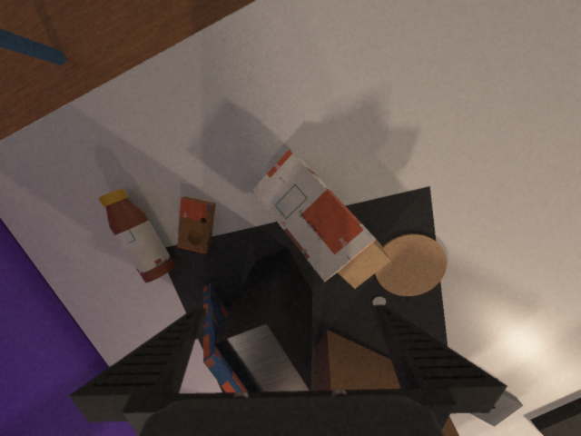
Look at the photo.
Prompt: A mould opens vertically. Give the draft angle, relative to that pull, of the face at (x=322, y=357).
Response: 0 deg.

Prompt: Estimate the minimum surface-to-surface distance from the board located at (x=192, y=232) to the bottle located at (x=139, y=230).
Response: 17 millimeters.

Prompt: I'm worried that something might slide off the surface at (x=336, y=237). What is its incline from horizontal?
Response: 27 deg.

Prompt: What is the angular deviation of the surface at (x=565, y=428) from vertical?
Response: 90 deg.

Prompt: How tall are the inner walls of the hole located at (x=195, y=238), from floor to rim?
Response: 7 millimeters.

